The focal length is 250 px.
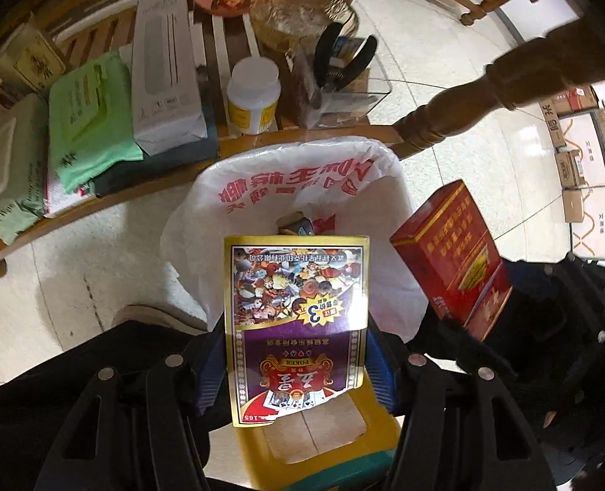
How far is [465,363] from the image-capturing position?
3.92 inches

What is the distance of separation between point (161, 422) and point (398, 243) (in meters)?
0.120

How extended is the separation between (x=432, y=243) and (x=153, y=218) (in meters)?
0.431

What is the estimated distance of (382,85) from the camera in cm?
19.8

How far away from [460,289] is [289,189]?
228 millimetres

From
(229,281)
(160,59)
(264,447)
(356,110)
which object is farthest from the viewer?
(264,447)

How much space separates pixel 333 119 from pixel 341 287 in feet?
0.736

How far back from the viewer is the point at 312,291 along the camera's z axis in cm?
9.6

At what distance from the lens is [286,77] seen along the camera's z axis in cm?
25.9

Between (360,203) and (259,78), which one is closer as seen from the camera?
(259,78)

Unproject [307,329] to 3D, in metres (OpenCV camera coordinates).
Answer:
(0.002, 0.034, 0.094)

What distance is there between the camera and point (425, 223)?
4.27 inches

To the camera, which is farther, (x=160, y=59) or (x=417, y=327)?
(x=417, y=327)

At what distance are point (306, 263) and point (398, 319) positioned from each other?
0.703 feet

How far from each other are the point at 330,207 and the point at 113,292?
0.429m

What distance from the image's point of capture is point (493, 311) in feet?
0.378

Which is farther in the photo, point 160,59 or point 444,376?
point 160,59

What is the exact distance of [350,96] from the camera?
0.214 metres

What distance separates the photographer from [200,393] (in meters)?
0.066

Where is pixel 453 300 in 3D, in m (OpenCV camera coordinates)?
(0.081, 0.029, 0.111)

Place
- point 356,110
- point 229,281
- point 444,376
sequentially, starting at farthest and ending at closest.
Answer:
point 356,110
point 229,281
point 444,376

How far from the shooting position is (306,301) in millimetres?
95

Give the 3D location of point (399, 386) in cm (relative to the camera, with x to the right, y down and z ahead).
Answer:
(3.2, 4.6, 6.6)
